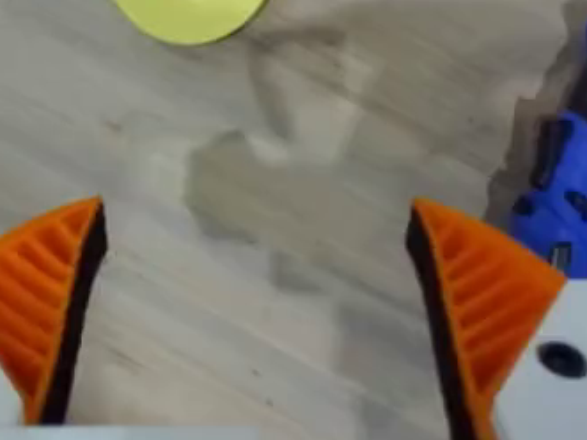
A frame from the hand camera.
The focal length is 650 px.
Along the camera's viewing axis, the surface at 219,210 is 373 millimetres out.
From the lens, the surface at 204,288 is about 387 millimetres away.
Along the camera's viewing axis, the surface at 330,210 is 371 millimetres out.
From where the picture was taken, the surface at 172,204 is about 373 millimetres away.
From where the picture was taken, the surface at 227,368 is about 402 millimetres away.
The image puts the surface at 364,348 at a depth of 395 millimetres.
